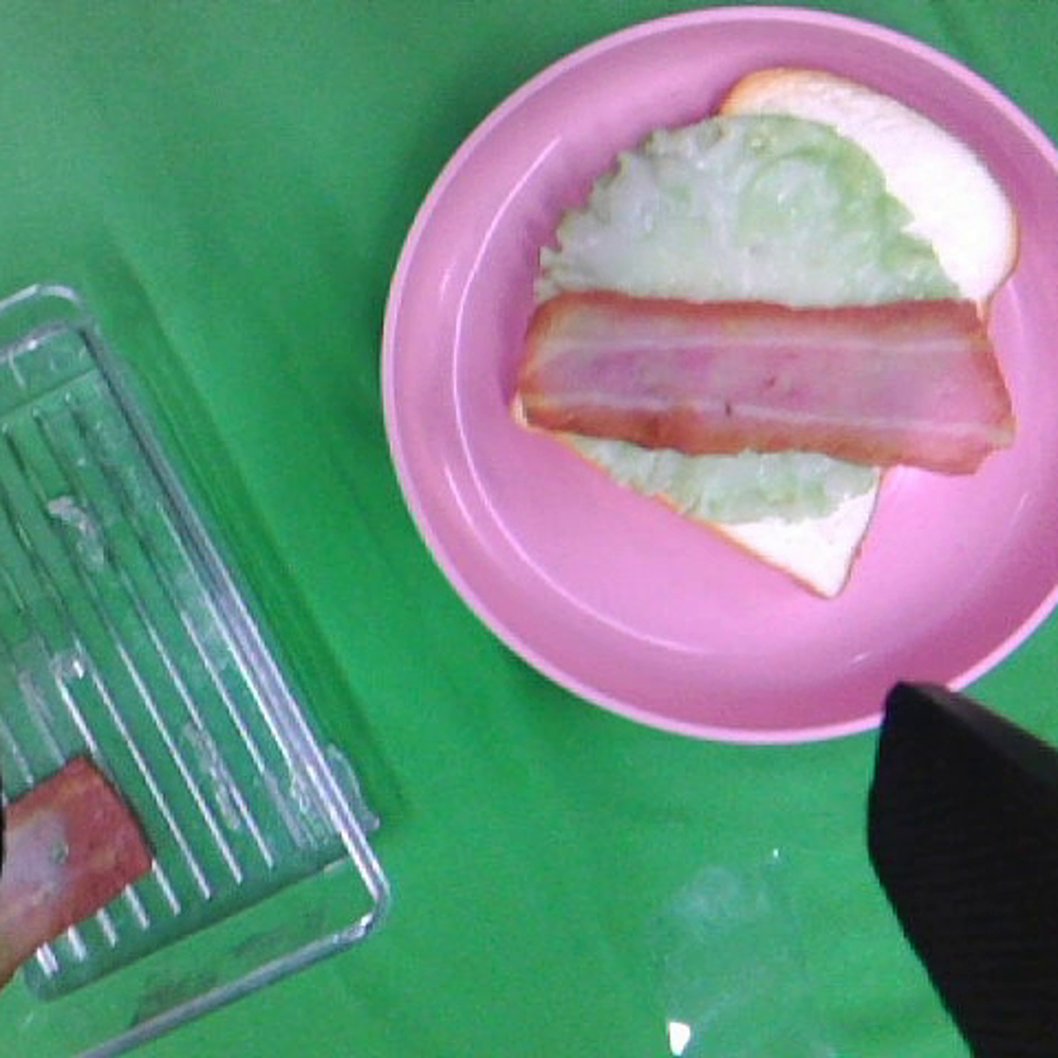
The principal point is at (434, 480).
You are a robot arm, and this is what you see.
**Estimate where the bacon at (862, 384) is relative to the camera in 3D, returning x, y, z in m with axes x right, y up, z backward.**
(0.119, 0.027, -0.305)

